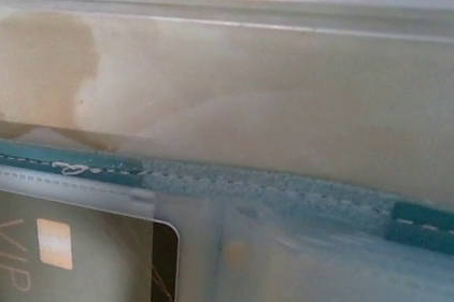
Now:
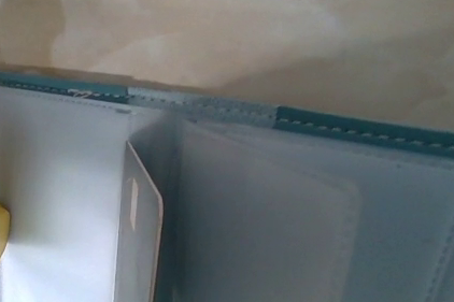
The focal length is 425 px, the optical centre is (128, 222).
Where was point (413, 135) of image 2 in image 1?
out of view
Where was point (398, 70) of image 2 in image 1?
out of view
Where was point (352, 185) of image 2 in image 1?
out of view
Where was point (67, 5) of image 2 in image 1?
[100, 37]
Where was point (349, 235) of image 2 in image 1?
out of view
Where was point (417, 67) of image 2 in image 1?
out of view
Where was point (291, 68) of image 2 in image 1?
out of view
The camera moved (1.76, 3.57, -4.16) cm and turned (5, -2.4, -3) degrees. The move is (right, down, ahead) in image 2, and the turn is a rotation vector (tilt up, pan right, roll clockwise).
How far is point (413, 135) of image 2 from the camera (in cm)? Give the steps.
In image 1: out of view, so can't triangulate
Depth by eye ~ 9.2 cm
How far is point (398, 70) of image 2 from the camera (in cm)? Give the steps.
In image 1: out of view, so can't triangulate
Depth by eye ~ 9.0 cm
